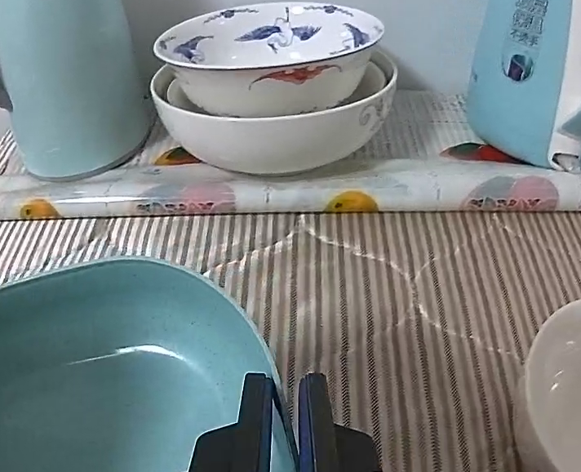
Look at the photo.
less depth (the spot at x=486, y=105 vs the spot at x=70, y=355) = spot at x=70, y=355
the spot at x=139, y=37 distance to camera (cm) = 45.9
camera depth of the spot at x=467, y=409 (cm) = 25.9
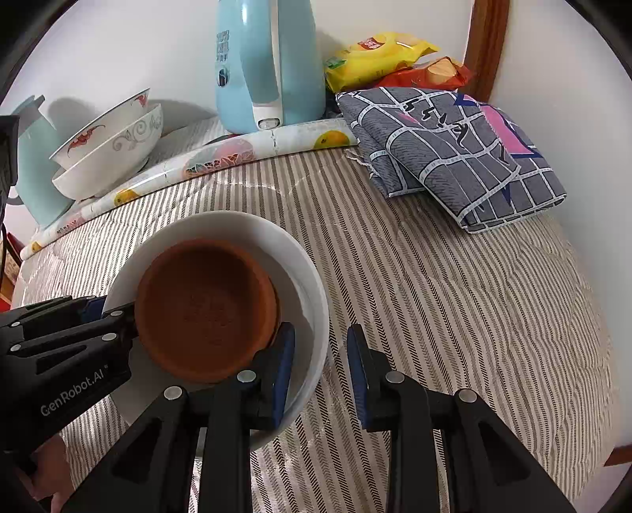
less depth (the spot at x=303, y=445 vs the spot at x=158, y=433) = spot at x=158, y=433
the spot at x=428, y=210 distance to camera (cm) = 20.5
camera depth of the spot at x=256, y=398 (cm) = 6.9
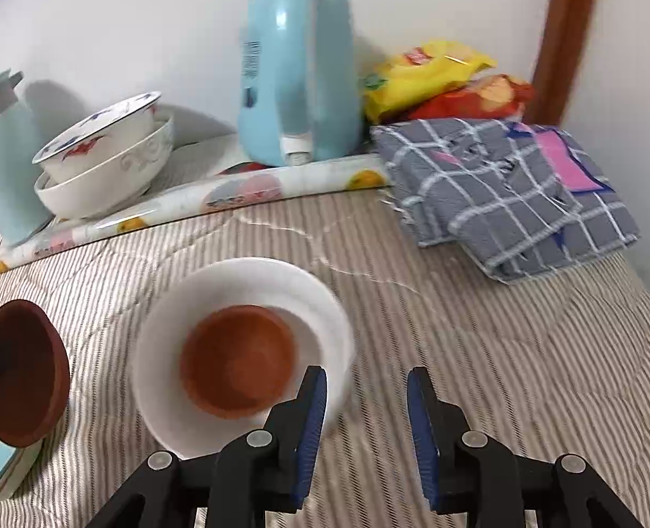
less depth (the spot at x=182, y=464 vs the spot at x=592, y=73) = spot at x=182, y=464
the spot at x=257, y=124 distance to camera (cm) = 32.6
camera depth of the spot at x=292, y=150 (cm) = 32.7
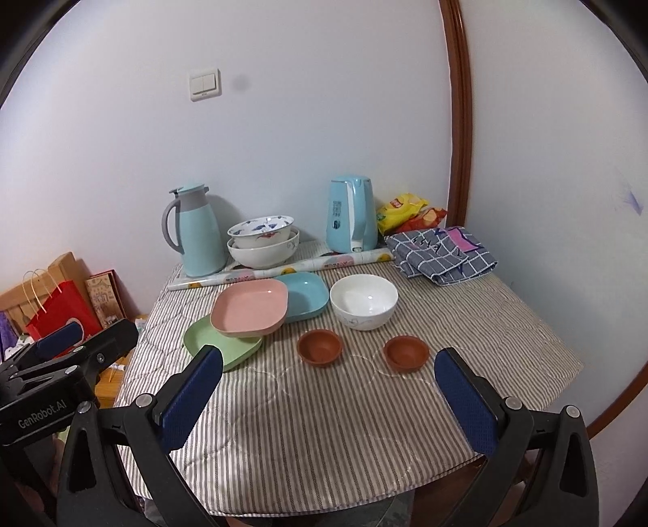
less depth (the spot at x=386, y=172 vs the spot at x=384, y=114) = spot at x=384, y=114
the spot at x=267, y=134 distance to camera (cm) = 59.9
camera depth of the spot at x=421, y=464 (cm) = 23.1
